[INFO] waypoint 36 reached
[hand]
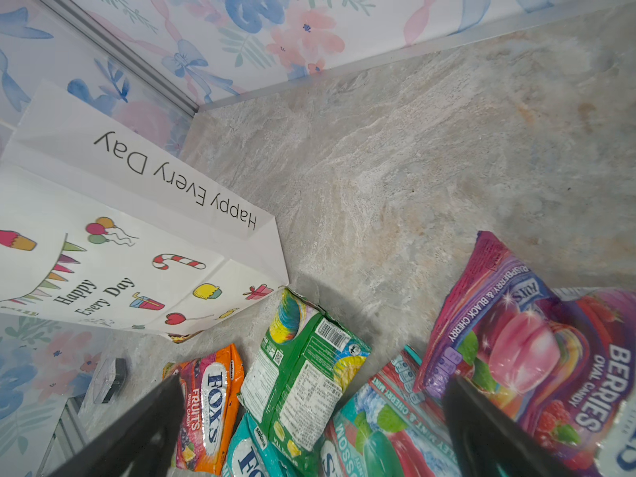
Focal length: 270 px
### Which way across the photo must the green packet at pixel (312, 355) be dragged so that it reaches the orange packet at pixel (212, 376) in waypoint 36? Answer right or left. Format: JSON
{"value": "left"}

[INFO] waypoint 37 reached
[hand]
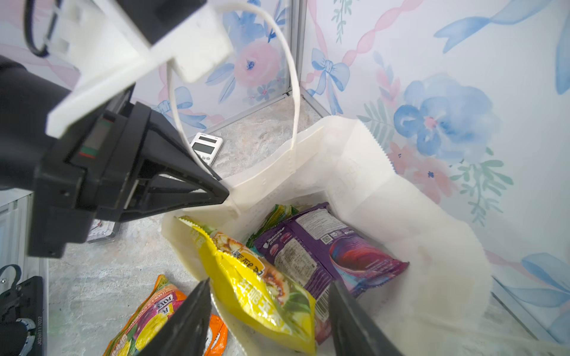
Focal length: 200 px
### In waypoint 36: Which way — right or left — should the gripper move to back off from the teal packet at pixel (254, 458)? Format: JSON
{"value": "right"}

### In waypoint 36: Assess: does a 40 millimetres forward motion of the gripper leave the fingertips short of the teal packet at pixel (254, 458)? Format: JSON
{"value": true}

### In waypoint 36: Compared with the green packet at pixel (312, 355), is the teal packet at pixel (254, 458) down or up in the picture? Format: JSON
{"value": "down"}

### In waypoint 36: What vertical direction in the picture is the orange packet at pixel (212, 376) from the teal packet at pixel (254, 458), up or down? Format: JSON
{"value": "up"}

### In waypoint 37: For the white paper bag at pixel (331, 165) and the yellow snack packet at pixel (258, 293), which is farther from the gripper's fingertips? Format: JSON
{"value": "white paper bag"}

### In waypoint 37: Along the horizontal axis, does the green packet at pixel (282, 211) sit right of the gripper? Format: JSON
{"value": true}

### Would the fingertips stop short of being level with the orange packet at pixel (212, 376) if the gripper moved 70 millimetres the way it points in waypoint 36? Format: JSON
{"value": true}

